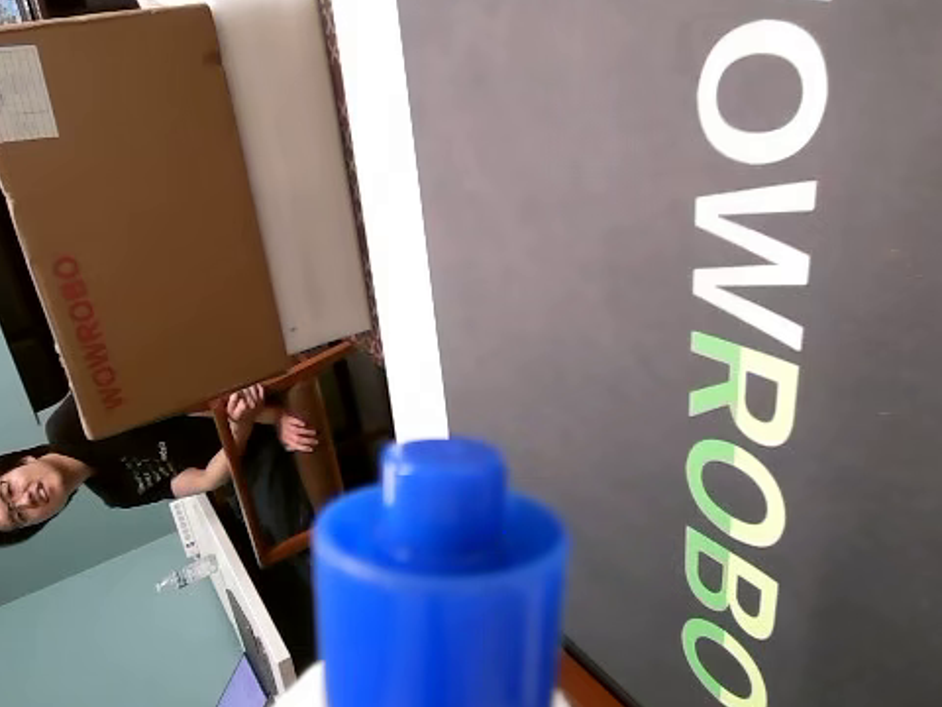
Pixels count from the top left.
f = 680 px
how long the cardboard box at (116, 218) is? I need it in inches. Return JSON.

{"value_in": 15.4}

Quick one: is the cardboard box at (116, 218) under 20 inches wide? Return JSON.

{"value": true}

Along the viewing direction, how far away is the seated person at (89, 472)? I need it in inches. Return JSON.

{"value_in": 75.7}

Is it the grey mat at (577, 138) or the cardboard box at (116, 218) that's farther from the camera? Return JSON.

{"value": "cardboard box"}

